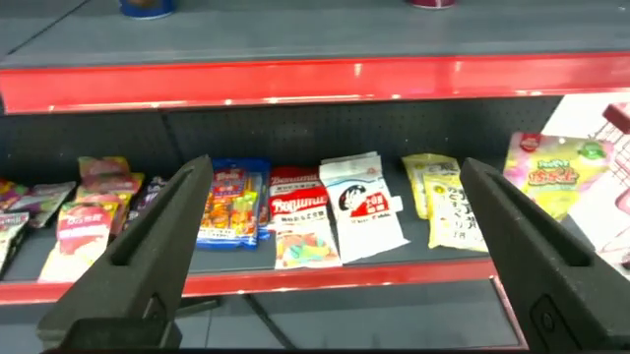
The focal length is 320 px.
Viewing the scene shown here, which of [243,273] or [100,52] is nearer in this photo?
[100,52]

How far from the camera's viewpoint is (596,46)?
319mm

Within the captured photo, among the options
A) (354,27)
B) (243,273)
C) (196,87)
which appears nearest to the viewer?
(196,87)

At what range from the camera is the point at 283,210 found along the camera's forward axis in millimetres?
661

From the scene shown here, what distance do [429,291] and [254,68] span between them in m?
0.930

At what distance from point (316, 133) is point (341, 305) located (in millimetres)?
541

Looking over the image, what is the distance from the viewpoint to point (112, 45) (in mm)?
340

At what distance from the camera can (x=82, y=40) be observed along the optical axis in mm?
351

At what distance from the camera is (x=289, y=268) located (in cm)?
61.5

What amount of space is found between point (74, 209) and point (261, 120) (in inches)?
17.16

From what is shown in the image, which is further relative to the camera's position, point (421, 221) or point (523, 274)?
point (421, 221)

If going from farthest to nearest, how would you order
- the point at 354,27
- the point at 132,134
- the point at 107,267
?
1. the point at 132,134
2. the point at 354,27
3. the point at 107,267

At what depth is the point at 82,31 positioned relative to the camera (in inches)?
14.64

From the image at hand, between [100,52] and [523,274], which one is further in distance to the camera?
[100,52]

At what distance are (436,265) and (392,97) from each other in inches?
16.87

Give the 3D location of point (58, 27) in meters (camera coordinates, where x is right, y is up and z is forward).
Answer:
(-0.306, 0.189, 0.385)

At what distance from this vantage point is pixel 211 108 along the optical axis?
0.695 metres

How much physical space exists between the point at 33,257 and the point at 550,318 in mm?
864

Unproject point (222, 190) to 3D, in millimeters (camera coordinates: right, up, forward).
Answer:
(-197, -14, 703)

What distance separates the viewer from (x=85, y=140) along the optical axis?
2.409 feet

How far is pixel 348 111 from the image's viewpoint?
719 millimetres

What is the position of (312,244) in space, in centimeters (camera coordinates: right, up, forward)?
(-0.2, -11.9, 63.2)

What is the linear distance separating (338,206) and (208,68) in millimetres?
419
